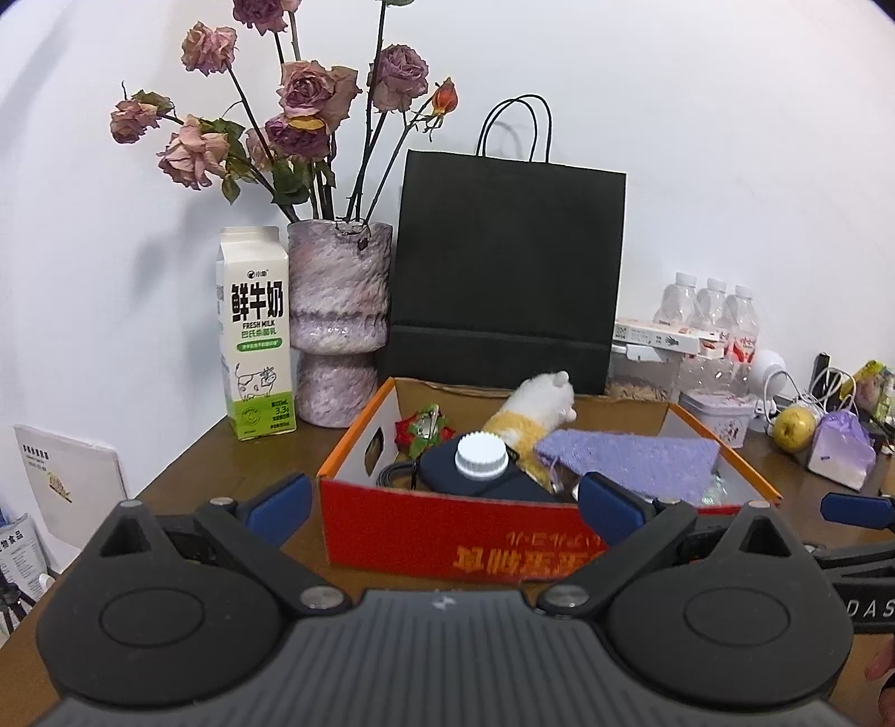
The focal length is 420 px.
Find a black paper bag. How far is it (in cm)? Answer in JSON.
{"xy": [508, 261], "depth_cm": 44.0}
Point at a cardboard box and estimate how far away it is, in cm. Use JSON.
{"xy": [374, 528], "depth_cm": 24.3}
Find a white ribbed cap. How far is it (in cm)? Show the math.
Position in the image: (483, 458)
Endpoints: (455, 456), (508, 456)
Apparent span = 508 − 455 = 53 px
Physical span ≈ 3.9 cm
Depth = focal length × physical span / apparent span = 420 × 3.9 / 53 = 30.9 cm
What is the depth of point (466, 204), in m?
0.428
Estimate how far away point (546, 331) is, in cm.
45.5
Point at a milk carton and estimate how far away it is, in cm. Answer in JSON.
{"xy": [253, 263], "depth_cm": 38.9}
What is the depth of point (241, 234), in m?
0.398
